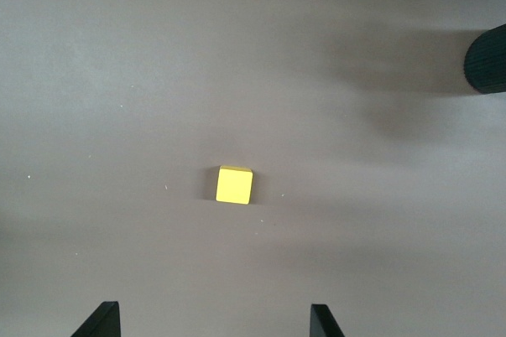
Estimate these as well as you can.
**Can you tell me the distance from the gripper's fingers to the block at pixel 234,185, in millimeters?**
Around 331mm to the block at pixel 234,185.

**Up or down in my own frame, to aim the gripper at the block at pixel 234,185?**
It's up in the gripper's frame.

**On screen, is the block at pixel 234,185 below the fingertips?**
No.

